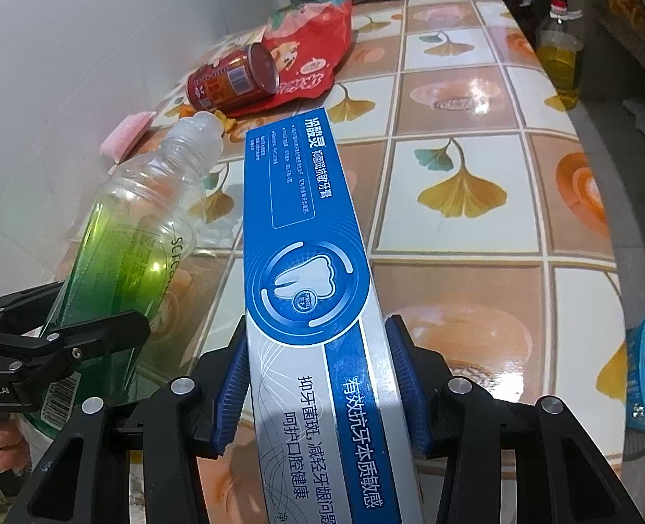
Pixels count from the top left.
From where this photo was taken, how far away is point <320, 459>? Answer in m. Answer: 0.077 meters.
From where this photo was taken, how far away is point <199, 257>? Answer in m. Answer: 0.225 meters.
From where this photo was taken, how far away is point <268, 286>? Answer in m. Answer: 0.109 meters.
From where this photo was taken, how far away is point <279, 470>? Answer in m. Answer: 0.078 meters.
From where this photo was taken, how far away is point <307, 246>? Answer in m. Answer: 0.113 meters.
